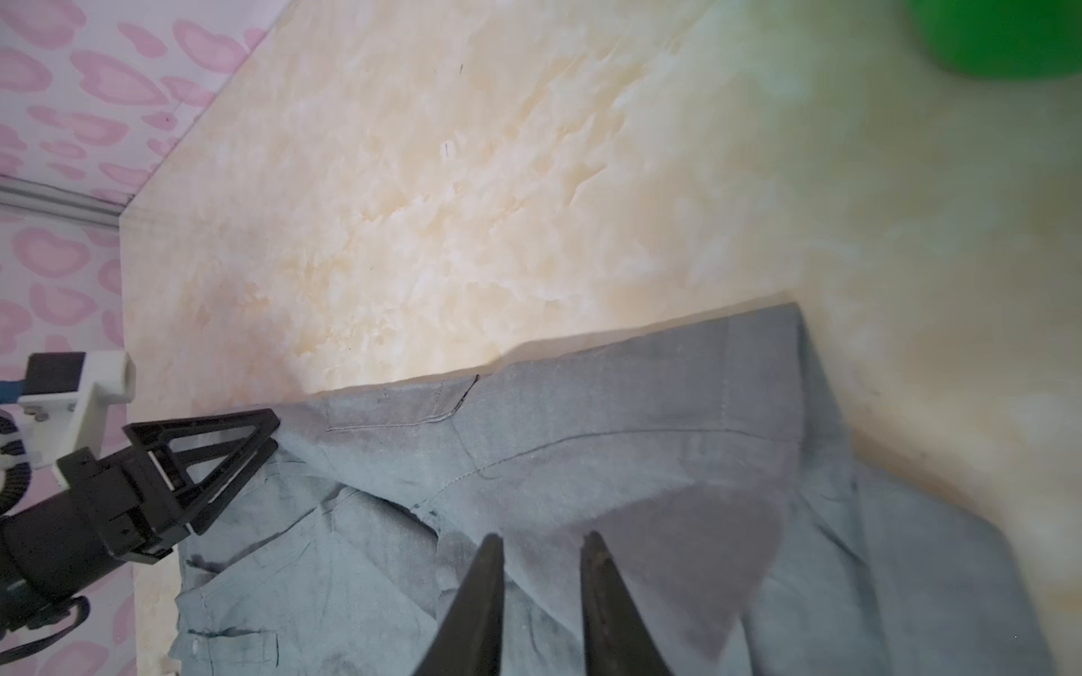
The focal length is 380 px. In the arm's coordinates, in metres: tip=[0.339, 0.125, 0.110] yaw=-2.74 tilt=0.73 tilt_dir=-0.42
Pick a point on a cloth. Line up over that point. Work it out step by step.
Cloth: pixel (670, 440)
Where the gripper would land: (635, 467)
Offset right in the picture ≈ 0.015 m
Offset up in the picture ≈ 0.013 m
Picture right, in the arm's axes = (cos(yaw), sin(yaw)) = (cos(-2.74), sin(-2.74)) = (-0.920, -0.391)
Picture up, in the arm's axes = (-sin(yaw), cos(yaw)) = (0.391, -0.920)
Move = offset right * picture right + offset up * picture up = 0.015 * (-0.920, -0.391) + 0.013 * (0.391, -0.920) = (-0.009, -0.018) m
New position = tip + move = (0.339, 0.125) + (-0.009, -0.018) = (0.330, 0.107) m
Length of the move = sqrt((-0.009)^2 + (-0.018)^2) = 0.02012 m
Lined up already (within 0.02 m)? 0.02012 >= 0.02, so no
